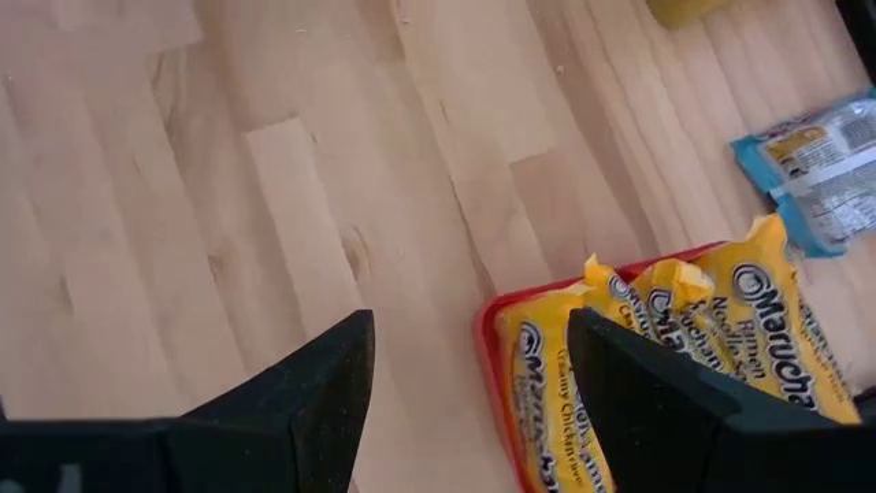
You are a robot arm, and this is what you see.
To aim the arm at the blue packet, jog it 276 millimeters right and 1 millimeter up.
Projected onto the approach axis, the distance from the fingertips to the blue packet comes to 243 millimeters.
